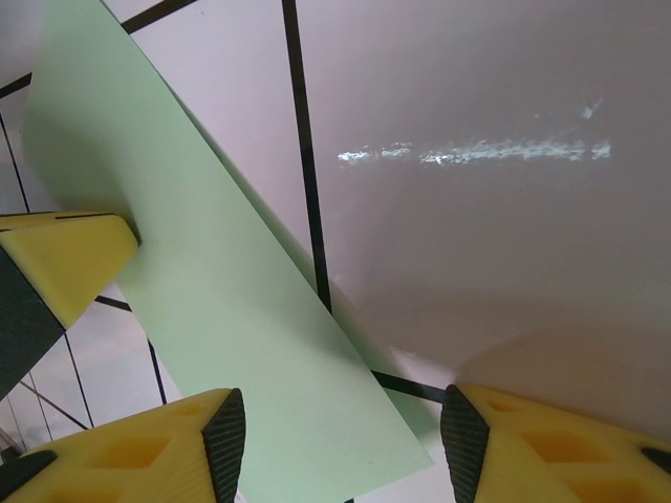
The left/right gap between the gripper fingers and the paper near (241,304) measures 3.2 cm to the left.
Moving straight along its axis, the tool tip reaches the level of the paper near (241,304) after 4.1 cm.
